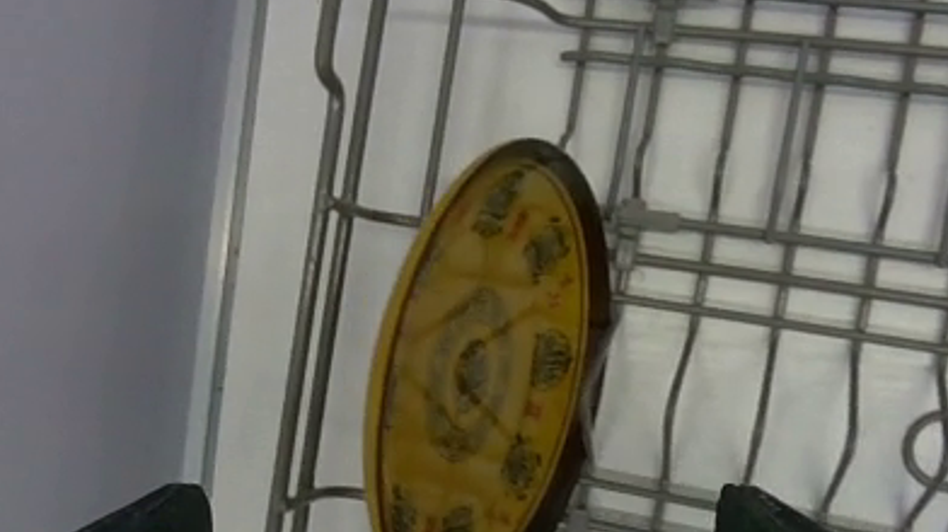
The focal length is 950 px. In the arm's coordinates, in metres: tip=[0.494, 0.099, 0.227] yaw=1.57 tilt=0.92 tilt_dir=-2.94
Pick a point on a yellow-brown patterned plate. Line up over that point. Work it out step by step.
Yellow-brown patterned plate: pixel (496, 320)
Spot straight below the gripper: (632, 446)
Offset right in the image ≈ -0.031 m
Offset up in the image ≈ 0.041 m
Image right, in the arm's axes = (cos(yaw), sin(yaw)) = (cos(1.57), sin(1.57)) = (0.001, 1.000)
Image up, in the arm's axes = (-sin(yaw), cos(yaw)) = (-1.000, 0.001)
Move = offset right × image right + offset up × image up = -0.031 × (0.001, 1.000) + 0.041 × (-1.000, 0.001) = (-0.041, -0.031) m
Goal = tip + move = (0.494, 0.099) + (-0.041, -0.031) = (0.453, 0.068) m
Distance to move = √((-0.041)² + (-0.031)²) = 0.051 m
Lined up to begin with (within 0.02 m)? 0.051 ≥ 0.02, so no
